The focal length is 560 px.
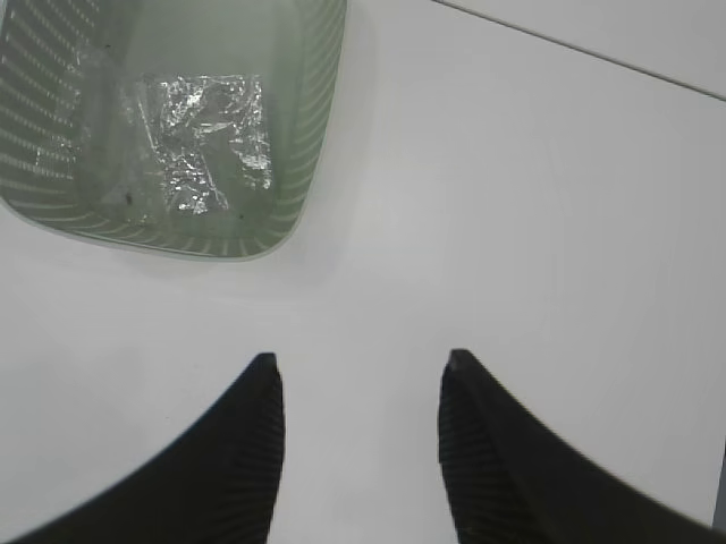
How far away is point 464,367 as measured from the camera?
0.11 m

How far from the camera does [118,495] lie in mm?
70

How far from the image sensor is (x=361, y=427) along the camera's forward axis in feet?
1.24

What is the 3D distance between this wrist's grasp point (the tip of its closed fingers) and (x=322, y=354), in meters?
0.26

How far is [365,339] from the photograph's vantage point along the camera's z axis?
15.00 inches

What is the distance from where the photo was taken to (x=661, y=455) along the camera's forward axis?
16.65 inches

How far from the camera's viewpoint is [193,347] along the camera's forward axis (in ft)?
1.17

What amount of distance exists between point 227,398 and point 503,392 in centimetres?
4.8

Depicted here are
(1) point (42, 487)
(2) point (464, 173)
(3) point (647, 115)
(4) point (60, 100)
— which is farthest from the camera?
(3) point (647, 115)

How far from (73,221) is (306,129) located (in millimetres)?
145

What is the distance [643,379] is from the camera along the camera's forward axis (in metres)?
0.42

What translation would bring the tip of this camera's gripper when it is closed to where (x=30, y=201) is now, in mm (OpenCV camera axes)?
(-163, -50, 153)

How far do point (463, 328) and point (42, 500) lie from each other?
28.5cm

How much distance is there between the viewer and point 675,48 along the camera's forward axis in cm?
44.6

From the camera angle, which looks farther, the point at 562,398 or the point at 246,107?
the point at 562,398

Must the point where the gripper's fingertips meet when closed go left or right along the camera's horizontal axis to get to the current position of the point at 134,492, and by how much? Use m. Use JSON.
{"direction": "left", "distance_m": 0.028}

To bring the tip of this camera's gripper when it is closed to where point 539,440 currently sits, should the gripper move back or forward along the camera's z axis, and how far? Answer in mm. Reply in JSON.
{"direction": "back", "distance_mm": 38}

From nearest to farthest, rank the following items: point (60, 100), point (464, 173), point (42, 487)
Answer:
point (60, 100) < point (42, 487) < point (464, 173)

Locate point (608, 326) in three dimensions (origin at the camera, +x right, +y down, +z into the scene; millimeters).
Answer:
(182, 57, 420)

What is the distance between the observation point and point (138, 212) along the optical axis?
34.8 cm

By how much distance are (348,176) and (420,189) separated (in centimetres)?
5.2

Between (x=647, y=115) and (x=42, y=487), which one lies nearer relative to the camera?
(x=42, y=487)

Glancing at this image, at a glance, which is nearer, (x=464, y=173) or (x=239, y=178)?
(x=239, y=178)

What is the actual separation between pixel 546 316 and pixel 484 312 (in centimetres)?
4.8

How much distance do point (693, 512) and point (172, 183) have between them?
44.9cm

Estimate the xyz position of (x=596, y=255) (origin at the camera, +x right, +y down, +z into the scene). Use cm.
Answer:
(17.4, 0.3, 42.2)

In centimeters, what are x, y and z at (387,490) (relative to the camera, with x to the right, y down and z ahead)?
(1.5, 16.2, 37.8)
